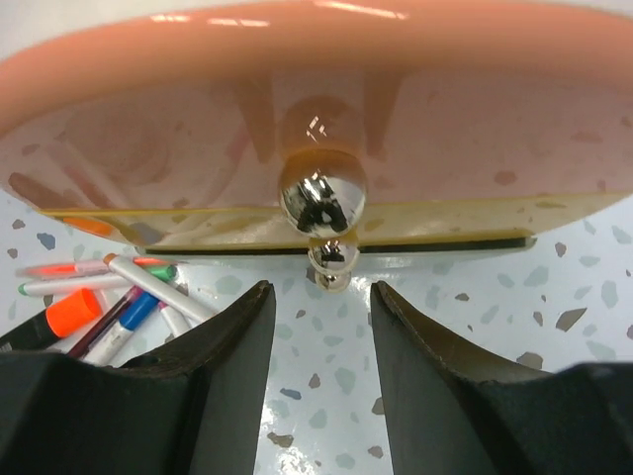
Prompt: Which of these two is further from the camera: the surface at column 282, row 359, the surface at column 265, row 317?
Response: The surface at column 282, row 359

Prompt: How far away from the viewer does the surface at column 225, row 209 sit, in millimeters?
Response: 136 mm

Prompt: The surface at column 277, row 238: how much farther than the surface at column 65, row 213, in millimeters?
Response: 45 mm

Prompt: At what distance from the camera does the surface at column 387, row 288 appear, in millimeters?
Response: 135 mm

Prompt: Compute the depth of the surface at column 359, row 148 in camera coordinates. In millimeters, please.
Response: 92 mm

